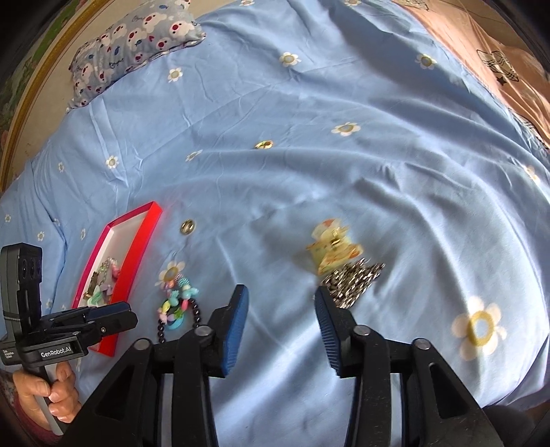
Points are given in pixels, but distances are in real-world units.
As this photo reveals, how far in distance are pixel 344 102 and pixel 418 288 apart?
387mm

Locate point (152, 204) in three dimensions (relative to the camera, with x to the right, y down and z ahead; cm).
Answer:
(-24.5, -6.0, 35.1)

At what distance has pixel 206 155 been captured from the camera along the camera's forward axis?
1.276 ft

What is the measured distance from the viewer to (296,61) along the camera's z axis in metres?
0.37

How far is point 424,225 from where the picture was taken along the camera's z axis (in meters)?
0.15

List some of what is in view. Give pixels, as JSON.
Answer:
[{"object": "patterned pillow", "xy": [133, 45]}]

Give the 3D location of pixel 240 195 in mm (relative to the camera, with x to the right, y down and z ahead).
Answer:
(-51, -53, 273)

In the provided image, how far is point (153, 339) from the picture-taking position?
0.18 m

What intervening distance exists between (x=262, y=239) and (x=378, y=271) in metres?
0.12

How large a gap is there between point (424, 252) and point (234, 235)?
0.19m

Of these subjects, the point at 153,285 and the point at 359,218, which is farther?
the point at 153,285

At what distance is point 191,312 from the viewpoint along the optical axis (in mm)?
187

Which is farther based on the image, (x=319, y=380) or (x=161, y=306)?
(x=161, y=306)

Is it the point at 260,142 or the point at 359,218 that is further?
the point at 260,142

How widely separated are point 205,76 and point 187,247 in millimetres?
474

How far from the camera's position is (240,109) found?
1.403 ft

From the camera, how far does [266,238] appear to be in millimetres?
213

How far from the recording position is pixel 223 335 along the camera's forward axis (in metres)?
0.07
